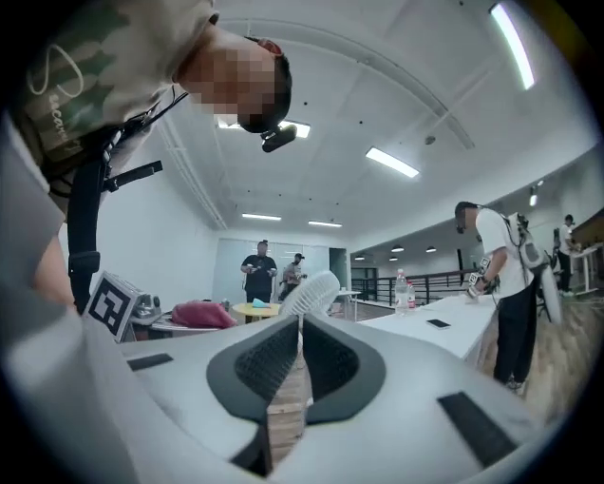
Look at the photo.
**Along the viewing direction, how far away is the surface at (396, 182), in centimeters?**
339.9cm.

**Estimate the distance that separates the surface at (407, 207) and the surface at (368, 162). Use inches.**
65.6in.

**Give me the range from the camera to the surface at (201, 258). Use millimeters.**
3672mm.

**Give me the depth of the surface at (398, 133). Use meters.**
2.025m.

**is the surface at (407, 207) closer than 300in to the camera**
Yep.

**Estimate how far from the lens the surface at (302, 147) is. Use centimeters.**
272.6cm.

